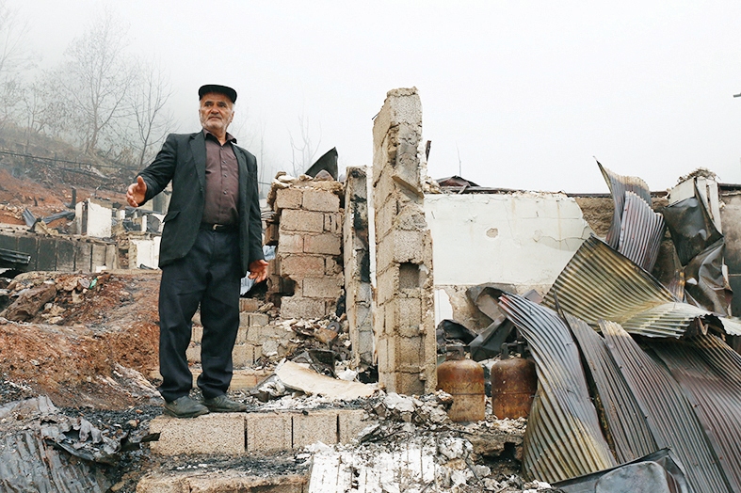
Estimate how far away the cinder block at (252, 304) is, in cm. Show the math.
Opposite edges: (239, 301), (263, 303)
Physical span ≈ 38.0 cm
Apparent span = √((263 − 239)² + (303 − 301)²) = 24 px
Focal length ≈ 590 px
Depth = focal length × physical span ÷ apparent span = 590 × 38.0 ÷ 24 = 934.2 cm
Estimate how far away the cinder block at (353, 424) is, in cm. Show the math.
Opposite edges: (345, 409), (345, 443)
Physical span ≈ 21.0 cm
Apparent span = 443 − 409 = 34 px
Depth = focal length × physical span ÷ apparent span = 590 × 21.0 ÷ 34 = 364.4 cm
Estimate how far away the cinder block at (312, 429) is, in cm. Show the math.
Opposite edges: (292, 429), (337, 429)
Physical span ≈ 27.4 cm
Apparent span = 337 − 292 = 45 px
Depth = focal length × physical span ÷ apparent span = 590 × 27.4 ÷ 45 = 359.2 cm
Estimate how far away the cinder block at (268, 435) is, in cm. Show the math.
Opposite edges: (246, 433), (291, 433)
Physical span ≈ 27.3 cm
Apparent span = 291 − 246 = 45 px
Depth = focal length × physical span ÷ apparent span = 590 × 27.3 ÷ 45 = 357.9 cm
